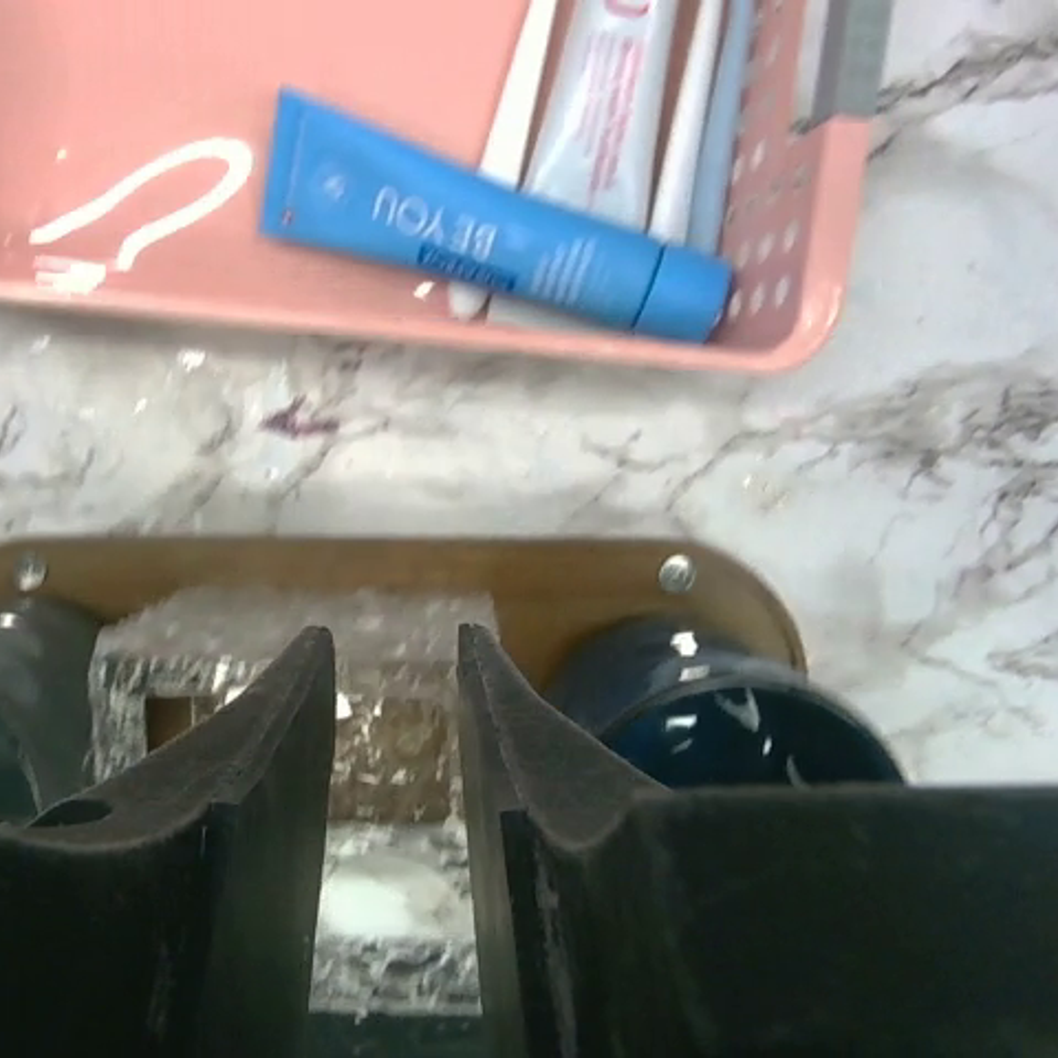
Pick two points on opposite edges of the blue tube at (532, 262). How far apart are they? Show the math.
True size: about 14.9 cm
Opposite edges: (271, 159), (710, 332)
Size in the image = sqrt((710 - 271)^2 + (332 - 159)^2) = 472 px
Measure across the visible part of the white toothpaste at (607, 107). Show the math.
True size: about 3.5 cm
Opposite edges: (550, 100), (659, 115)
Size in the image = sqrt((659 - 550)^2 + (115 - 100)^2) = 110 px
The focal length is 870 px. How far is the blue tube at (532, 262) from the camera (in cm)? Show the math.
Depth = focal length * true size / size in the image = 870 * 14.9 / 472 = 27.5 cm
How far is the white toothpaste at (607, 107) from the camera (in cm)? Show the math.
Depth = focal length * true size / size in the image = 870 * 3.5 / 110 = 27.7 cm
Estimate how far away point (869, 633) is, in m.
0.313
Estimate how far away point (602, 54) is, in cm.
26.5
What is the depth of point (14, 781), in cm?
29.3
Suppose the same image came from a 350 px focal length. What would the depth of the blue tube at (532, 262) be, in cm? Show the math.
Depth = focal length * true size / size in the image = 350 * 14.9 / 472 = 11.0 cm
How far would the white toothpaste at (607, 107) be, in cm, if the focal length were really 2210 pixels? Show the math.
Depth = focal length * true size / size in the image = 2210 * 3.5 / 110 = 70.3 cm
